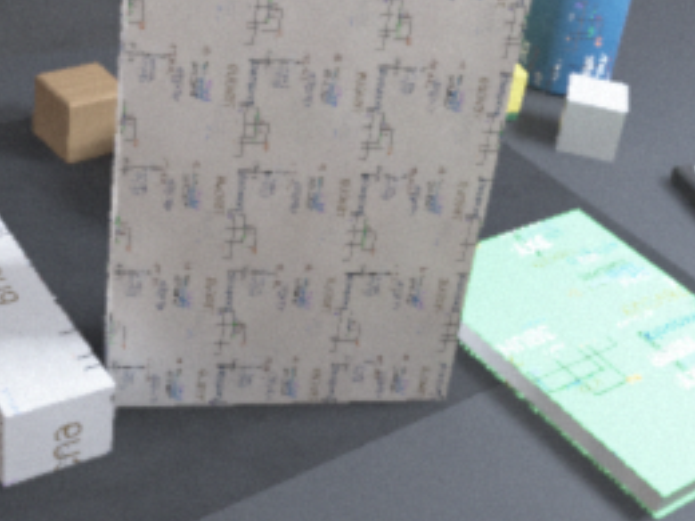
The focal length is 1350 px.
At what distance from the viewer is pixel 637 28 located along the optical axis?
3.428 feet

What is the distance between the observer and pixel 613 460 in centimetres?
61.7

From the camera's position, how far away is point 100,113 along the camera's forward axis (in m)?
0.771

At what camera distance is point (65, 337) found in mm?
597

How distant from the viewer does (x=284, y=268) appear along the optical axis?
59.0 cm

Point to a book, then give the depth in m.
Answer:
(629, 362), 0.668 m

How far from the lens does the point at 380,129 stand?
0.556 meters

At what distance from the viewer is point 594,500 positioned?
1.993 feet
